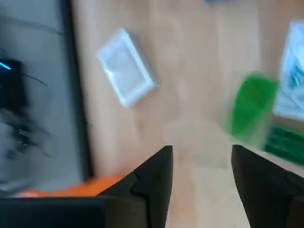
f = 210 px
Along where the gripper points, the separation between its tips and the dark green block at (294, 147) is 8.7 cm.
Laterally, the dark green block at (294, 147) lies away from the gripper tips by 10.3 cm right.
